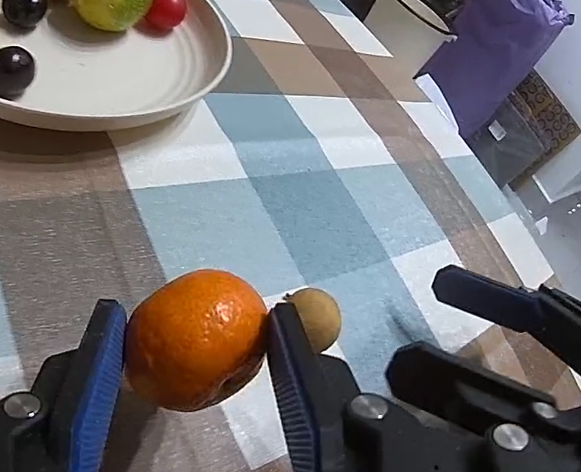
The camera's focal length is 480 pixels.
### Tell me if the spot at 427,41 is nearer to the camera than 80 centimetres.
No.

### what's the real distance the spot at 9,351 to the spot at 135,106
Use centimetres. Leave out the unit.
16.9

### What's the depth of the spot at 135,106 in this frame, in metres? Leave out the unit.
0.275

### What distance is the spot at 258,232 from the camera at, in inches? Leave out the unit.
10.8

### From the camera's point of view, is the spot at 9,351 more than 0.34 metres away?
No.

